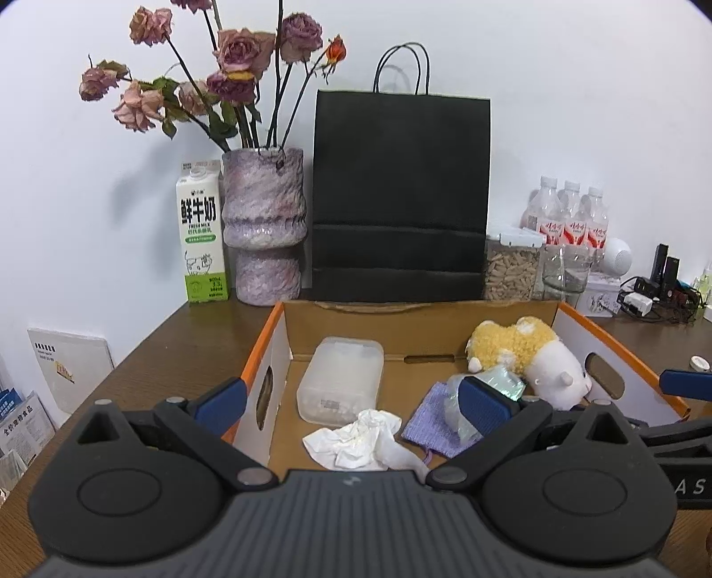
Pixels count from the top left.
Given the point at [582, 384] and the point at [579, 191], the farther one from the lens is the point at [579, 191].
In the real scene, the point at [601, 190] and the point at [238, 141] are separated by 674 millimetres, point to point.
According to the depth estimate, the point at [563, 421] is 79 millimetres from the camera.
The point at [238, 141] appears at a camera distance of 441 millimetres.
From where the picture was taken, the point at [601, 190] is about 503 millimetres away.
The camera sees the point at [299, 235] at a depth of 490 millimetres.
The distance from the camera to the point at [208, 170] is 476 millimetres.
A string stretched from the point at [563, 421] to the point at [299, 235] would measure 454 millimetres.
